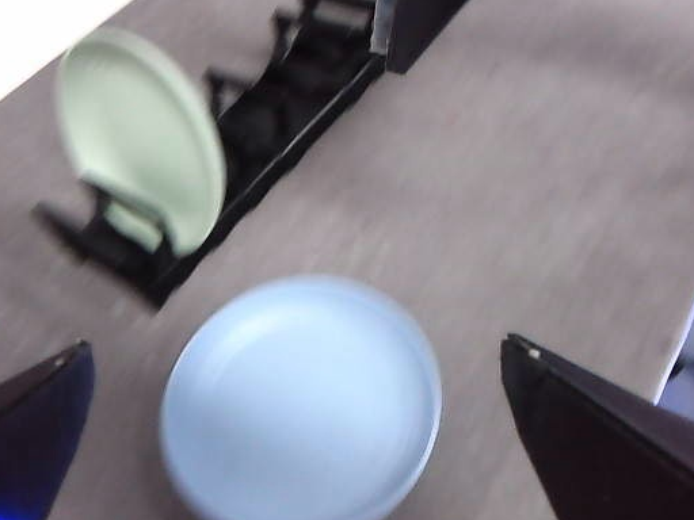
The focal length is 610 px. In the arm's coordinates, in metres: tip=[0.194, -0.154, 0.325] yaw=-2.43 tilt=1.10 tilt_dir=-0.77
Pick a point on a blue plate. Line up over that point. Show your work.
Blue plate: pixel (302, 428)
Where the gripper would land: below the picture
Error right in the picture ≈ -0.055 m
Error up in the picture ≈ 0.125 m
Picture right, in the arm's axes = (cos(yaw), sin(yaw)) = (cos(-2.43), sin(-2.43)) = (-0.757, -0.653)
Picture up, in the arm's axes = (-sin(yaw), cos(yaw)) = (0.653, -0.757)
Move = error right × picture right + error up × picture up = -0.055 × (-0.757, -0.653) + 0.125 × (0.653, -0.757) = (0.123, -0.059) m
Target = tip + move = (0.194, -0.154) + (0.123, -0.059) = (0.317, -0.213) m
Length of the move = √(0.123² + (-0.059)²) = 0.136 m
Lined up before the move (within 0.02 m)? 0.136 ≥ 0.02, so no
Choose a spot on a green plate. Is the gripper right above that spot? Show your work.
Green plate: pixel (143, 132)
Where the gripper would land: below the picture
Error right in the picture ≈ -0.174 m
Error up in the picture ≈ 0.360 m
Picture right, in the arm's axes = (cos(yaw), sin(yaw)) = (cos(-2.43), sin(-2.43)) = (-0.757, -0.653)
Picture up, in the arm's axes = (-sin(yaw), cos(yaw)) = (0.653, -0.757)
Move = error right × picture right + error up × picture up = -0.174 × (-0.757, -0.653) + 0.360 × (0.653, -0.757) = (0.367, -0.159) m
Target = tip + move = (0.194, -0.154) + (0.367, -0.159) = (0.561, -0.313) m
Length of the move = √(0.367² + (-0.159)²) = 0.400 m
Lined up (within 0.02 m)? 0.400 ≥ 0.02, so no
